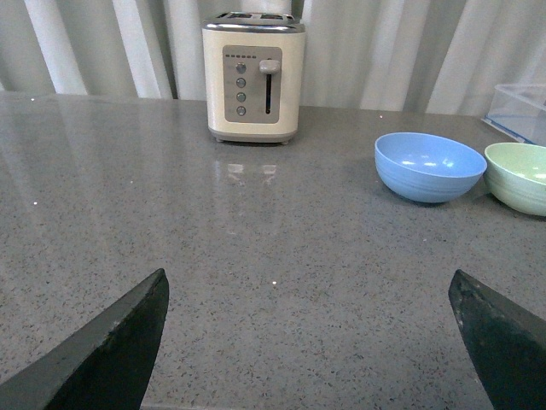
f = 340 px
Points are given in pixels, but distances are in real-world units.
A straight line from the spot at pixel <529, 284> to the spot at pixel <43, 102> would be 36 in long.
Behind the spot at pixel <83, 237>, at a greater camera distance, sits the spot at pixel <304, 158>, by 7 in.
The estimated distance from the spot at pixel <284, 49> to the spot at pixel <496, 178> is 13 in.
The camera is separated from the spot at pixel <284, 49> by 19 in.
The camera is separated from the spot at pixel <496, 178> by 16 in.
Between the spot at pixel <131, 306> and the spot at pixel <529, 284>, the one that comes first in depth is the spot at pixel <131, 306>.
